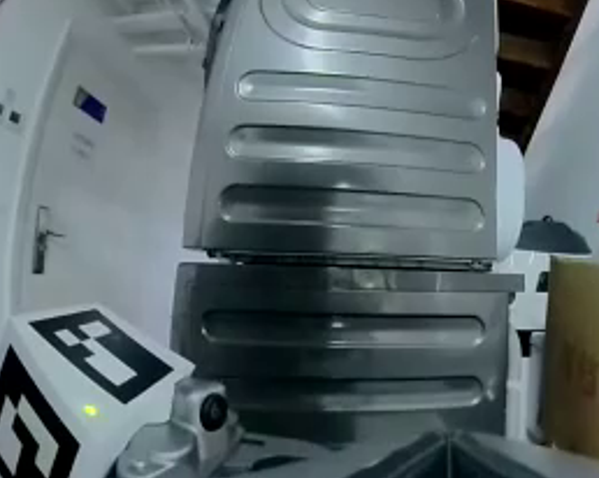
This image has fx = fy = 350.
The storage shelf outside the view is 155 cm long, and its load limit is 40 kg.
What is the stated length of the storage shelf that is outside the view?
155 cm
The grey metal appliance located at (361, 124) is how far from the camera? I need it in cm. Digits only.
51.8
Can you estimate how far point (156, 418) is from the grey metal appliance located at (361, 124)? I need it in cm. Digits only.
46.3
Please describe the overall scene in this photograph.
The photograph shows an indoor space dominated by two stacked grey metal units with horizontal ridges pressed into their panels. A pale door with a metal handle stands to the left, behind a white cube bearing black marker patterns. Part of a tan cylindrical object is visible at the right, with a dark, lampshade-like object behind it.
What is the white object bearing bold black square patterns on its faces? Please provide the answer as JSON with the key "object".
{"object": "cube with fiducial markers"}
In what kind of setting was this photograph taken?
An indoor room with white walls
